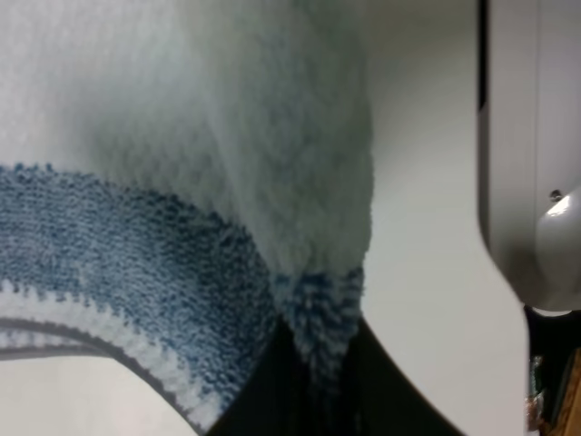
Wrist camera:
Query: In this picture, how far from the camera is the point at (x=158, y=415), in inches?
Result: Approx. 9.6in.
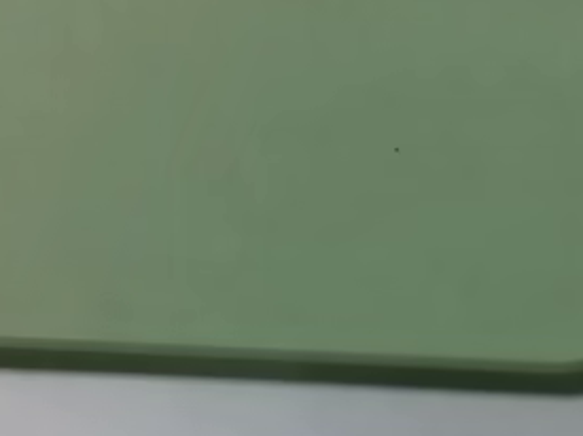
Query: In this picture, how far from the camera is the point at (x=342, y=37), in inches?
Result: Approx. 18.6in.
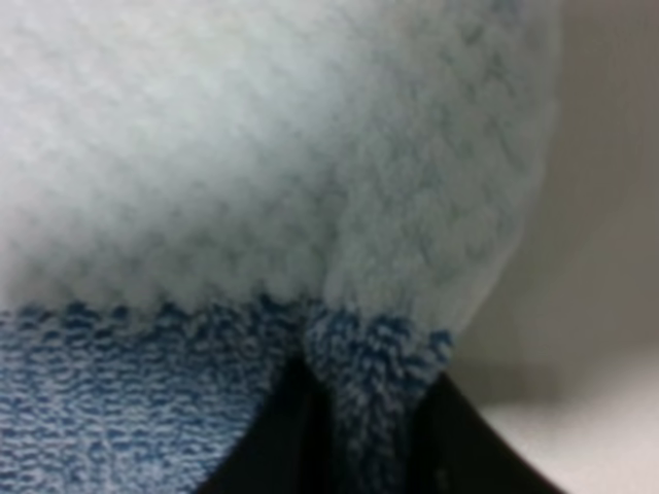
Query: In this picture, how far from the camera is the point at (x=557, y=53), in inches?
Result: Approx. 4.0in.
